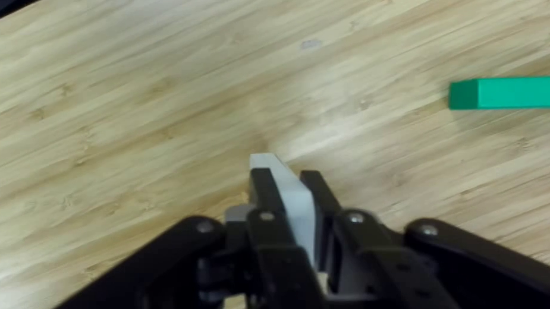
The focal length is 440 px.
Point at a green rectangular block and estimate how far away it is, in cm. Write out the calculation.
Position in the image: (544, 91)
Edges: (519, 77), (520, 108)
Apparent span = sqrt((520 - 519)^2 + (108 - 77)^2) = 31 px
Actual span ≈ 1.5 cm
Depth = focal length * actual span / apparent span = 440 * 1.5 / 31 = 21.3 cm
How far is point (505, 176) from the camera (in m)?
0.242
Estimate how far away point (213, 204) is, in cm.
25.4
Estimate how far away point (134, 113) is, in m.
0.253
